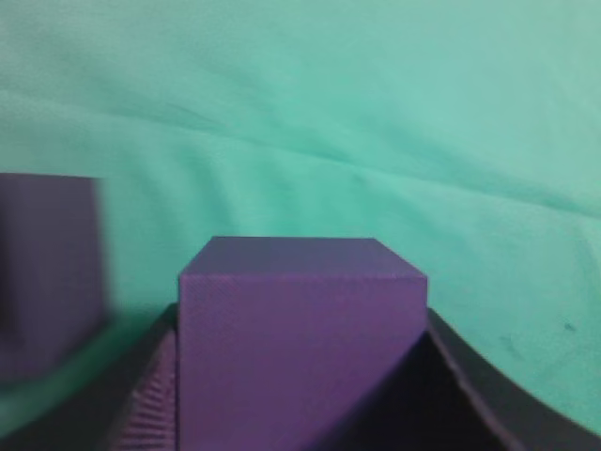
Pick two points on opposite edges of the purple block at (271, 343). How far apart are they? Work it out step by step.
Physical span ~ 5.1 cm
Endpoints: (179, 343), (412, 343)
Span in the image = 412 - 179 = 233 px
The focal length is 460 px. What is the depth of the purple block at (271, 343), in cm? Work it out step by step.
Distance from the camera = focal length * physical span / span in the image = 460 * 5.1 / 233 = 10.1 cm
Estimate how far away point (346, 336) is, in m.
0.103
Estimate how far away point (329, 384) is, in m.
0.103
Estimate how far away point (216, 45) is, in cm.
24.3
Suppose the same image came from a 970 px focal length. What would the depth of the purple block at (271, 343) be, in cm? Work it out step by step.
Distance from the camera = focal length * physical span / span in the image = 970 * 5.1 / 233 = 21.2 cm
